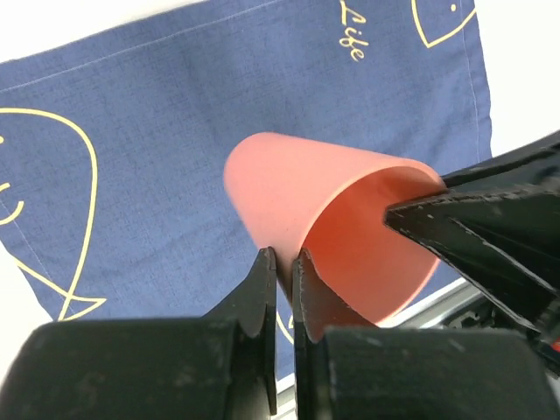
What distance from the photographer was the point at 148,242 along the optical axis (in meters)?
0.342

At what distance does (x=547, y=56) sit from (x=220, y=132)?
0.422 m

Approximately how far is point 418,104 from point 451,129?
0.190ft

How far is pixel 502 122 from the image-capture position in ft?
1.412

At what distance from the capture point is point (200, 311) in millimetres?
375

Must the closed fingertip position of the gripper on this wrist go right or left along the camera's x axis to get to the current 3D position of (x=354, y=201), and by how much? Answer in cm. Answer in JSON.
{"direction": "right", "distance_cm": 4.3}

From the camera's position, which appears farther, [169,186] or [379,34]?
[379,34]

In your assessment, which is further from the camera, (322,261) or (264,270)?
(322,261)

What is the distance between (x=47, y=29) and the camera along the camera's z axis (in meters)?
0.278

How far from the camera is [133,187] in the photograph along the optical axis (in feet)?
1.067

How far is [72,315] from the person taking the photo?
33.7 cm

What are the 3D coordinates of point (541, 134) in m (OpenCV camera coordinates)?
(0.346, -0.103, 0.455)

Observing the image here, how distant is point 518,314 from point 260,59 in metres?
0.294

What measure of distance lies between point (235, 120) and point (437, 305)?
377 millimetres

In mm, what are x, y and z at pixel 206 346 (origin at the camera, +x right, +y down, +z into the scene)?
(-7, 13, 33)

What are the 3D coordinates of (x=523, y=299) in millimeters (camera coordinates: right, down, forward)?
(100, 37, 142)

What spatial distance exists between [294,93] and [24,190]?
0.873ft

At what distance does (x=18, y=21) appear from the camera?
0.273 metres

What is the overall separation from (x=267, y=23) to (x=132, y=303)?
30.9 cm

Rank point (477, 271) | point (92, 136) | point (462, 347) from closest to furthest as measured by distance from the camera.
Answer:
point (462, 347), point (477, 271), point (92, 136)

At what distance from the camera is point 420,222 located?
166 millimetres

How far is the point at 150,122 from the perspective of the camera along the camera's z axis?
12.42 inches

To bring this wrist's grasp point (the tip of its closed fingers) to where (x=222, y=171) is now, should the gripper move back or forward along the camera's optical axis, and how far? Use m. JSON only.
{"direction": "forward", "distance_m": 0.196}

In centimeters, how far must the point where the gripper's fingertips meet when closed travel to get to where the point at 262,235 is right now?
1.7

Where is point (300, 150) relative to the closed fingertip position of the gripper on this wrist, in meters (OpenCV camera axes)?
(0.008, -0.052, 0.037)

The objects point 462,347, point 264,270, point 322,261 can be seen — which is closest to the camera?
point 462,347

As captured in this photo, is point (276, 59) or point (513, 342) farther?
point (276, 59)
